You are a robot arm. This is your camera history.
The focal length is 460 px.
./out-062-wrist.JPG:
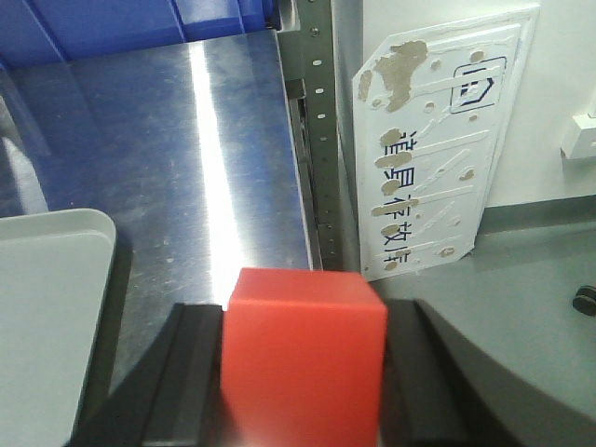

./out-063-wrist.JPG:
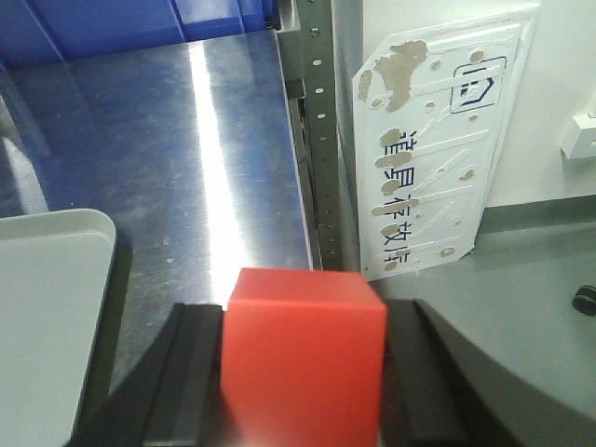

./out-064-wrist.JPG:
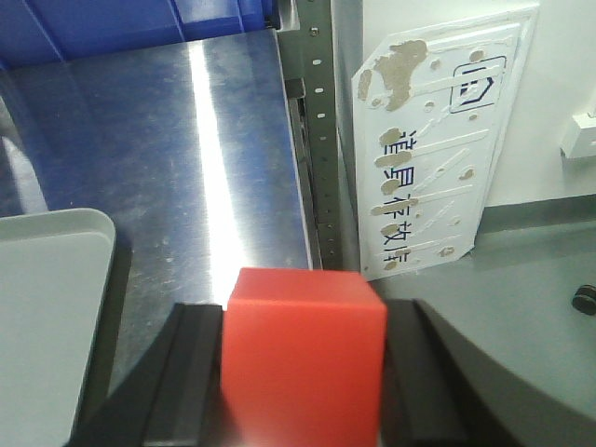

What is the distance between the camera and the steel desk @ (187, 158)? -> The scene depth at the steel desk @ (187, 158) is 38.8 centimetres.
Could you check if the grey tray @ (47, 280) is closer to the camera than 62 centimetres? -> Yes.
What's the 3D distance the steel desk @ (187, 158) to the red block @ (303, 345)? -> Measured in 3D, the distance from the steel desk @ (187, 158) to the red block @ (303, 345) is 31.9 centimetres.
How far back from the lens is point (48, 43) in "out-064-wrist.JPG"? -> In camera coordinates, point (48, 43) in "out-064-wrist.JPG" has a depth of 50.1 centimetres.
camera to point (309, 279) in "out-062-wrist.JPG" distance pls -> The distance from the camera to point (309, 279) in "out-062-wrist.JPG" is 10.8 centimetres.
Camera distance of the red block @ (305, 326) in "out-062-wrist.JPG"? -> The red block @ (305, 326) in "out-062-wrist.JPG" lies at roughly 9.0 centimetres from the camera.
